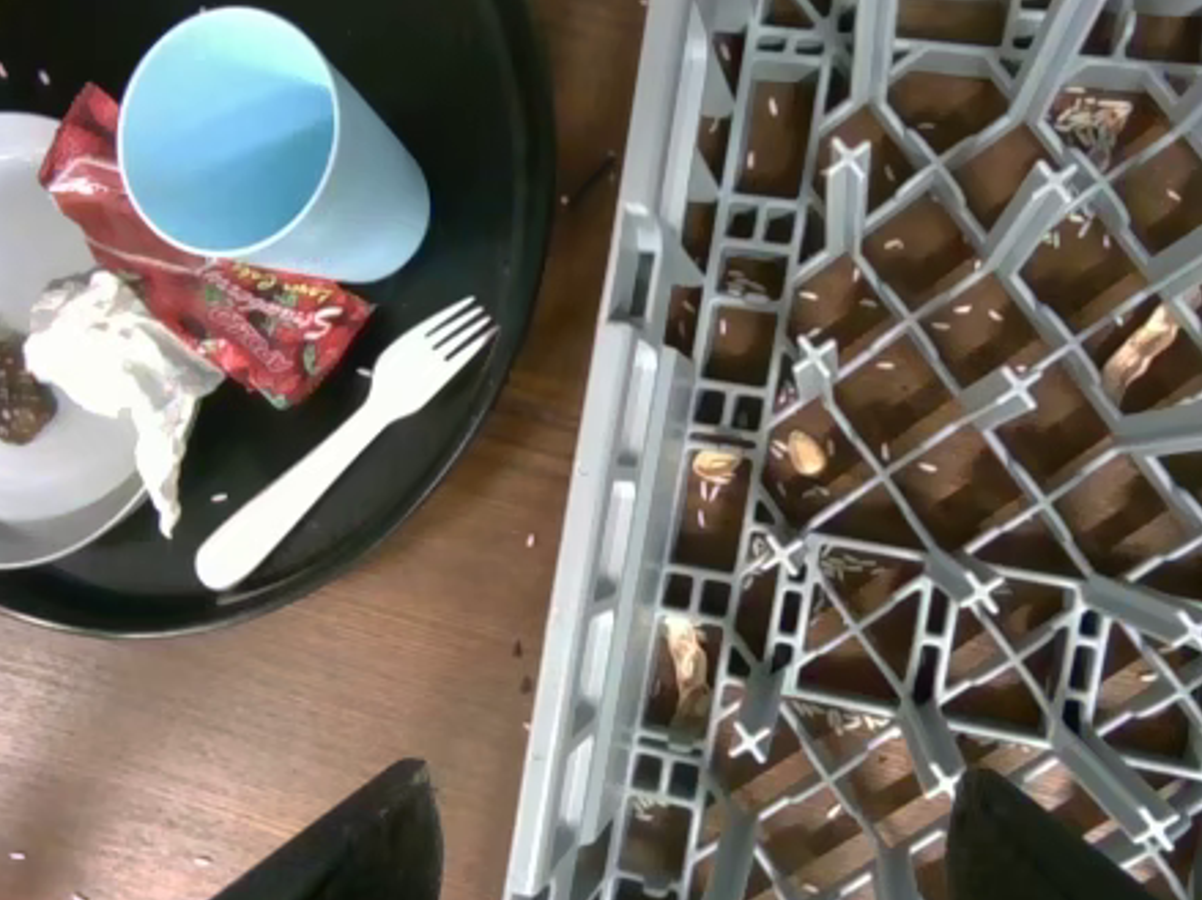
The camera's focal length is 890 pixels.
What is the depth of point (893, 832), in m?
0.317
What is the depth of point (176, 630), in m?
0.357
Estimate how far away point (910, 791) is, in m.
0.315
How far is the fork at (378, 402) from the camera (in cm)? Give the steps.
Real size ~ 16.0 cm
Edges: (198, 576), (479, 306)
Size in the image = sqrt((479 - 198)**2 + (576 - 306)**2) = 390 px
Depth = focal length * real size / size in the image = 890 * 16.0 / 390 = 36.5 cm
